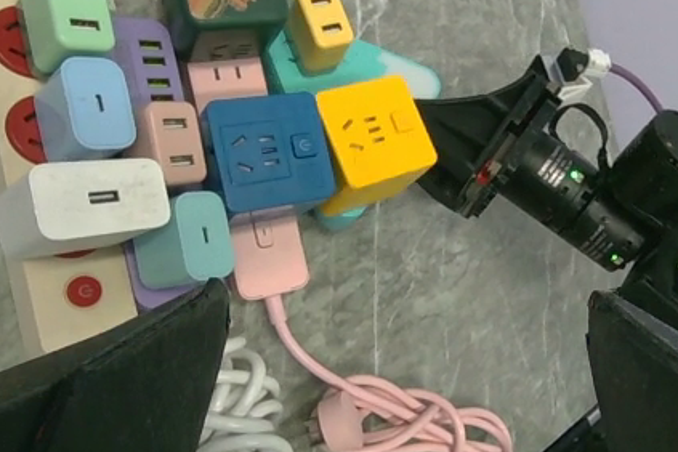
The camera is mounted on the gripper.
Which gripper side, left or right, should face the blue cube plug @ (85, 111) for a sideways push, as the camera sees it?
left
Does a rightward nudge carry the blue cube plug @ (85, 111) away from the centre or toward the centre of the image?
toward the centre
